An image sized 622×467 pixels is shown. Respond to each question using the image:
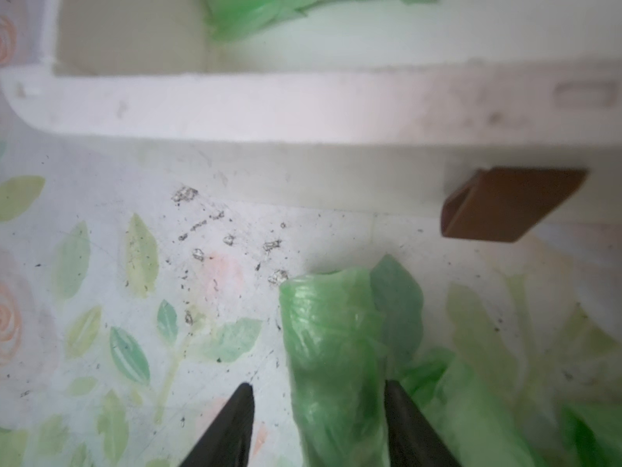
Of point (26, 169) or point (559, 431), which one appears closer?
point (559, 431)

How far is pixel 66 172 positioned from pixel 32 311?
8.4cm

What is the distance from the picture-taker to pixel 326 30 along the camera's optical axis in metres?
0.12

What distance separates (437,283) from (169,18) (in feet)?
0.48

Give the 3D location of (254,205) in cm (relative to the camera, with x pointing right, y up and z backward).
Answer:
(-2.9, 1.3, -13.5)

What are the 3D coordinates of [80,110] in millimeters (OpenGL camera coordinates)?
(-57, 28, -68)

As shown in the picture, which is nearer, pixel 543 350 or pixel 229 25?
pixel 543 350

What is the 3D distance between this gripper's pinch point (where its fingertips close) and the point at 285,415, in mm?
45

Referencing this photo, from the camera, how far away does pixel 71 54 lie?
0.251ft

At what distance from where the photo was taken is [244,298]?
5.25 inches

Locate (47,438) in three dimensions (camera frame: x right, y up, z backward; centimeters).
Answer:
(-16.1, -11.7, -15.9)

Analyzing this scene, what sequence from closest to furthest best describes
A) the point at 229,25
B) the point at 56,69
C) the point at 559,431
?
1. the point at 56,69
2. the point at 559,431
3. the point at 229,25

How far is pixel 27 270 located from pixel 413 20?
25.6 centimetres

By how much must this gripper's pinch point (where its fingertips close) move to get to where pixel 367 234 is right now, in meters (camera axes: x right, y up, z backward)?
(0.023, 0.054, -0.027)

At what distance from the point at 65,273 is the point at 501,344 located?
0.779ft

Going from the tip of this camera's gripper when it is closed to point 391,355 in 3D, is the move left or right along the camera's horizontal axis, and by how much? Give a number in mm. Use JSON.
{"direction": "right", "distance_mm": 33}

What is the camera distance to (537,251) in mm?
104

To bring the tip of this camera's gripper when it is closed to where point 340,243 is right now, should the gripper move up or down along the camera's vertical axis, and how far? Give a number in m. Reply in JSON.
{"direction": "up", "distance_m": 0.050}

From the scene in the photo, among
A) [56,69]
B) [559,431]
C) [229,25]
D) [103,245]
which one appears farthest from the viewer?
[103,245]

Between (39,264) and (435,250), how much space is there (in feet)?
0.76

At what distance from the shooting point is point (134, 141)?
0.07 metres

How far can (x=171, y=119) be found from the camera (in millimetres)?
62

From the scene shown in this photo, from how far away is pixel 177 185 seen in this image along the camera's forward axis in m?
0.15

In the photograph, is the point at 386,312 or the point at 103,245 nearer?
the point at 386,312

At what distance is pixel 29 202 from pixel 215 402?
17.0cm

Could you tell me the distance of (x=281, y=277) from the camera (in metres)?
0.13

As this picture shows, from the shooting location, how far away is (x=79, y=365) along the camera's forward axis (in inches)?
6.16
